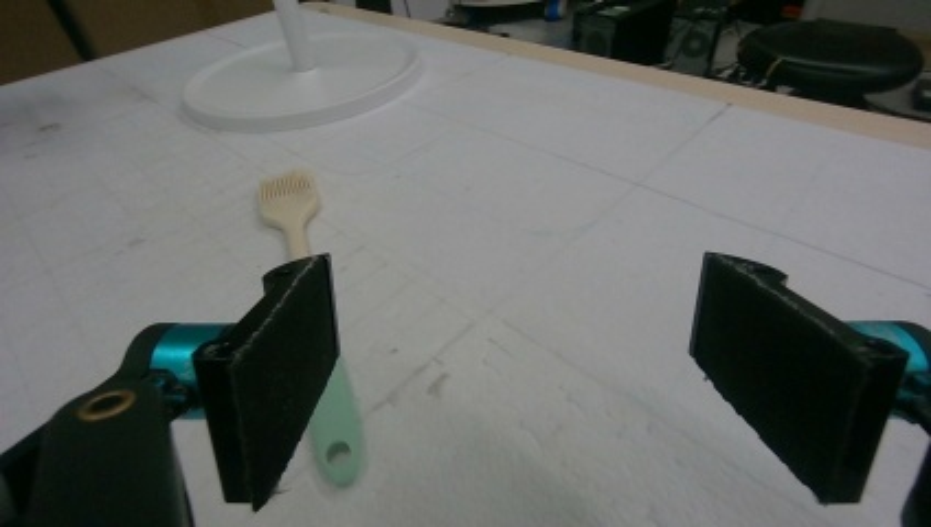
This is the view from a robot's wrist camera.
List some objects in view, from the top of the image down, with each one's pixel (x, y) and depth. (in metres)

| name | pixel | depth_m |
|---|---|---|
| black stool | [822, 60] | 0.868 |
| white round stand | [348, 75] | 0.405 |

